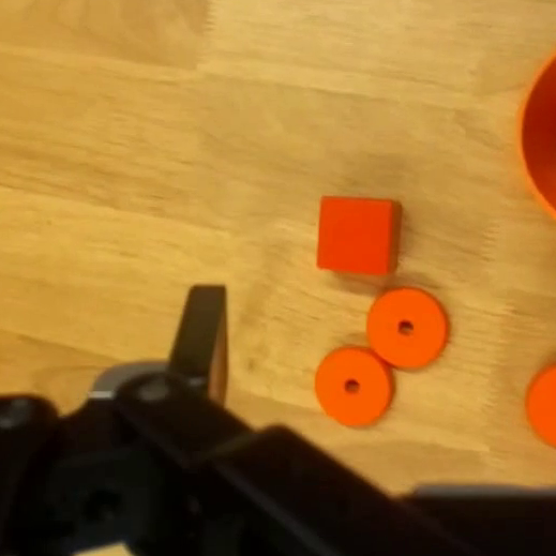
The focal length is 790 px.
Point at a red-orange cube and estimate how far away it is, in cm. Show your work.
Location: (358, 221)
Endpoints: (318, 232), (397, 239)
Size in the image = √((397 − 318)² + (239 − 232)²) = 79 px
Actual size ≈ 3.5 cm
Depth = focal length × actual size ÷ size in the image = 790 × 3.5 ÷ 79 = 35.0 cm
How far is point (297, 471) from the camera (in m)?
0.09
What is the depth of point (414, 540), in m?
0.08
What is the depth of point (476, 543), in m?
0.09
